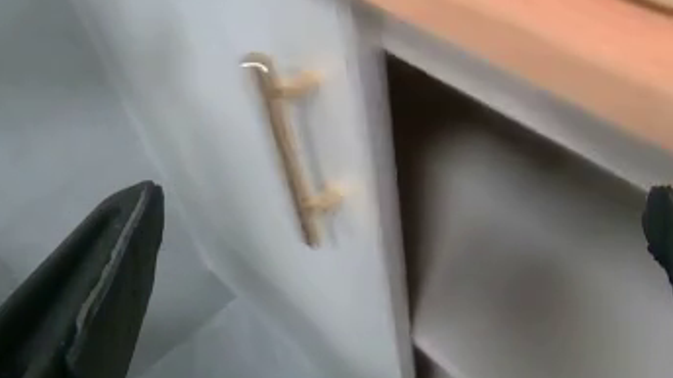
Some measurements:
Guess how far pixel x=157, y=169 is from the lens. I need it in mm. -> 945 mm
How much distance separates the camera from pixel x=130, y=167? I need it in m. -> 0.930 m
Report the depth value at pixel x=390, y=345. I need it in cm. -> 62.5 cm
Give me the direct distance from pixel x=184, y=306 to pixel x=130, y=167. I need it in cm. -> 25.0 cm
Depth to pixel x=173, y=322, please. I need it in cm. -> 104.5 cm
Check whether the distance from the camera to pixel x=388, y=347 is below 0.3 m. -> no
